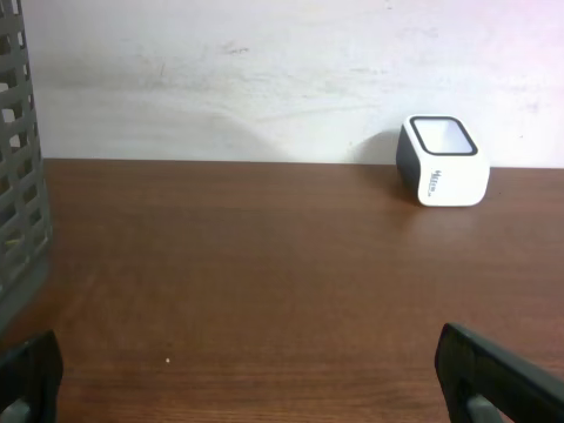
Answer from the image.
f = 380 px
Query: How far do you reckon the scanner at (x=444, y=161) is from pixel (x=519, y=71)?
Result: About 8.4 inches.
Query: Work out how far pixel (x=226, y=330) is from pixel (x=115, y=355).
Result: About 3.5 inches.
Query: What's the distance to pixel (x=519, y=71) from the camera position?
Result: About 22.9 inches.
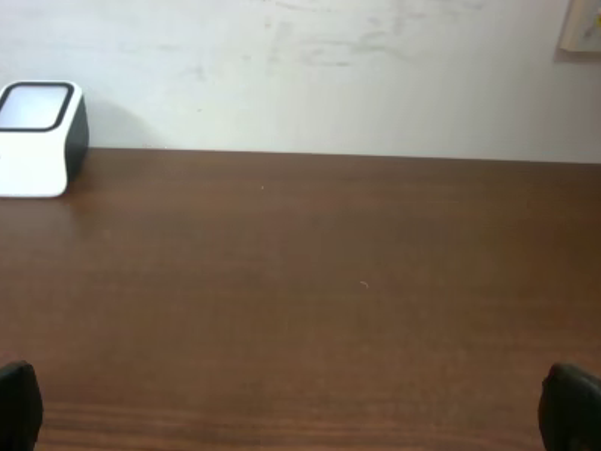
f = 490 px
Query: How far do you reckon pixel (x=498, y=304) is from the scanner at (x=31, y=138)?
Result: About 17.8 inches.
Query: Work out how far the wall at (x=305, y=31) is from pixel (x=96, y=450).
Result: About 18.5 inches.
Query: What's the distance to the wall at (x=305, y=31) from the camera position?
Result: About 22.1 inches.
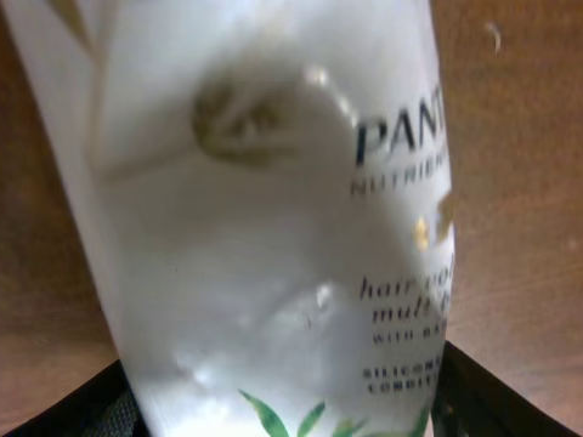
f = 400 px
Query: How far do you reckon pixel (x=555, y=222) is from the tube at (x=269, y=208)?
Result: About 5.0 inches.
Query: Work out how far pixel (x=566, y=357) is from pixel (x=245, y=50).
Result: About 8.0 inches.
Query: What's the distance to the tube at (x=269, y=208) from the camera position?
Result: About 2.5 inches.
